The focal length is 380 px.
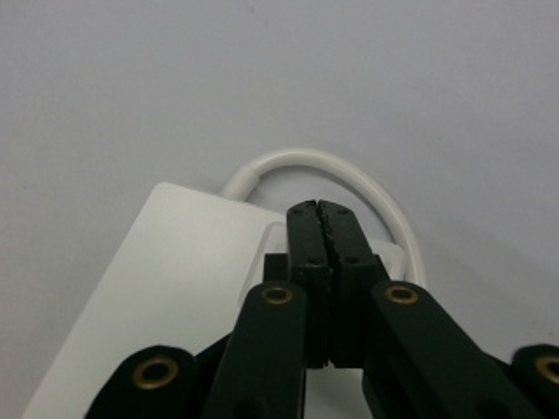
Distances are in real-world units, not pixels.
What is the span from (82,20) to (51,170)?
103mm

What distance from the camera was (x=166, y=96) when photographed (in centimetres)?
18.0

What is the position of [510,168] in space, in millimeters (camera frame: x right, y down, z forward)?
(94, -17, 152)

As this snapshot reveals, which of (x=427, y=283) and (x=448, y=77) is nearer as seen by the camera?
(x=427, y=283)

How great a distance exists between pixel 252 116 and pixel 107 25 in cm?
10.8

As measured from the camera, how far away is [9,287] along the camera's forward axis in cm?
13.8

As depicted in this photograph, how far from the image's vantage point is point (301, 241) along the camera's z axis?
84mm

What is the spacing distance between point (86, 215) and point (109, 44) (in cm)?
10.3

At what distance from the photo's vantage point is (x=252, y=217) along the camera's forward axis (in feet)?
0.39

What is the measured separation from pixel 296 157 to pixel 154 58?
0.10m

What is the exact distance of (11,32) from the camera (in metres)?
0.21

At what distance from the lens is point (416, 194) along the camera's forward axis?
0.485 feet

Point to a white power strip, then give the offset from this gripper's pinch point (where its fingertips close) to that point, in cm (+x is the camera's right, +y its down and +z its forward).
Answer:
(177,280), offset (-4.0, 1.4, -0.1)

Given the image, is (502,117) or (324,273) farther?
(502,117)

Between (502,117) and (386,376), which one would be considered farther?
(502,117)

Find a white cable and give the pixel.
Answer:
(334, 171)

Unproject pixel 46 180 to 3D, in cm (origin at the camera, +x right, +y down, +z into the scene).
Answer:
(-9.8, -1.2, 16.0)

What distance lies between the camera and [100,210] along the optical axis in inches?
5.97

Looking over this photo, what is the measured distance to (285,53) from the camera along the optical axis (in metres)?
0.19
